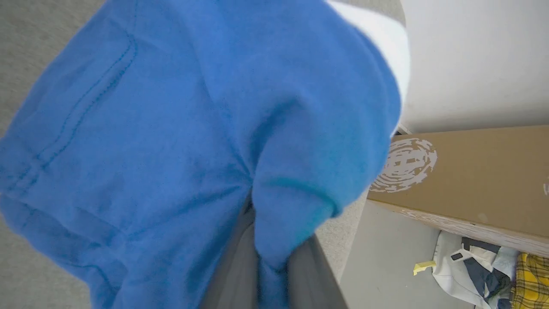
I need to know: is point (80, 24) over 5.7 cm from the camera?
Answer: Yes
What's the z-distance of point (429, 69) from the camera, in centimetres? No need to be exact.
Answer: 49 cm
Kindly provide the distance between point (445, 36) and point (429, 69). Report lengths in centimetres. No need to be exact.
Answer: 9 cm
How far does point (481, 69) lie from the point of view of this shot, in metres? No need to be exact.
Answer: 0.44 m
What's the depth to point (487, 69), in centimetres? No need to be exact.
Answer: 43 cm
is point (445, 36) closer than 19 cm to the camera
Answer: No
